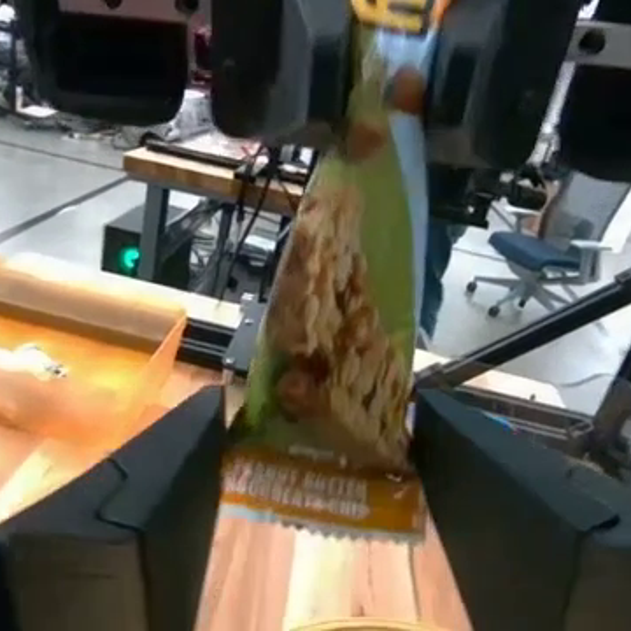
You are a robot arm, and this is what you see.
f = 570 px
Query: To point the jaws dead-on at the wrapper at (319, 475), how much should they move horizontally and vertically in the gripper frame, in mm? Answer in a sentence.
Result: Move 3 millimetres left and 4 millimetres down to align with the wrapper at (319, 475).
